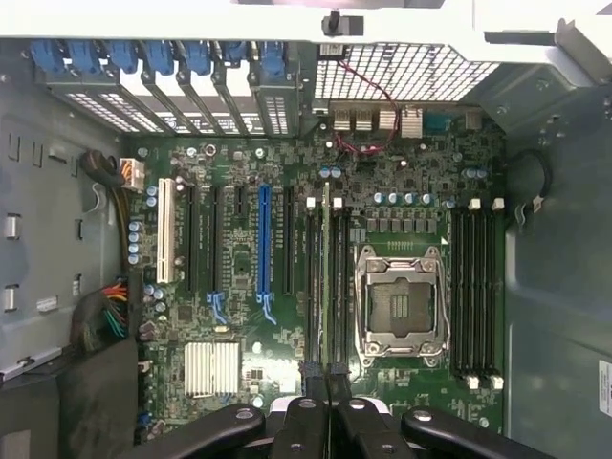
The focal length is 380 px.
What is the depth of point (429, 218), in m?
0.33
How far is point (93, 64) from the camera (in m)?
0.21
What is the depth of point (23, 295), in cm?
21.1
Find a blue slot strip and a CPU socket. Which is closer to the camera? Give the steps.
Blue slot strip: pixel (45, 52), depth ~ 20.0 cm
CPU socket: pixel (400, 292), depth ~ 32.2 cm
Depths: 20.0 < 32.2
Closer to the camera: blue slot strip
